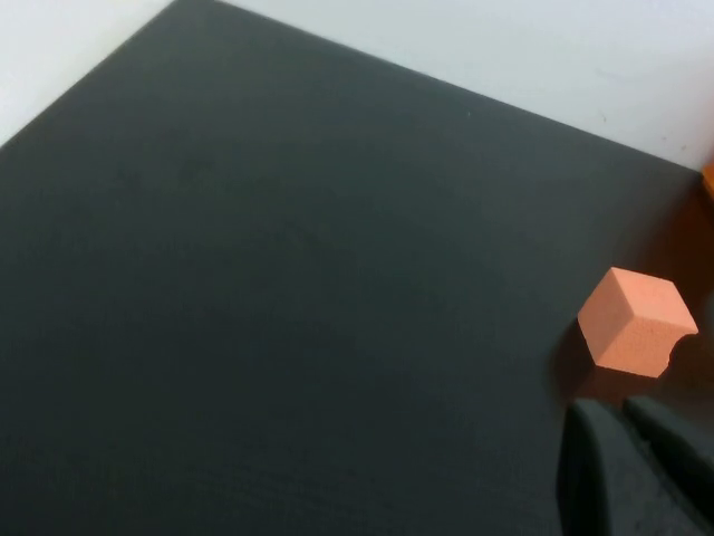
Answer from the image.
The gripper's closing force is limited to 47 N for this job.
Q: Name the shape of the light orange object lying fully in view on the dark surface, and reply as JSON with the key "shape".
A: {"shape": "cube"}
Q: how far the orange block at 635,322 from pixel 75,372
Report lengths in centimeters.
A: Around 24.7 centimetres.
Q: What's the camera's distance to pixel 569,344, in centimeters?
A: About 34.8 centimetres.
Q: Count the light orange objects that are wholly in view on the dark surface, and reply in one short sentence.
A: There is one light orange object wholly in view.
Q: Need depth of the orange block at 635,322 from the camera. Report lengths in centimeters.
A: Roughly 32.3 centimetres from the viewpoint.
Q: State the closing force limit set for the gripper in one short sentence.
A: The closing force limit is 47 N.
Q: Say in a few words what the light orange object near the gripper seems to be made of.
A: Foam or a similar soft material
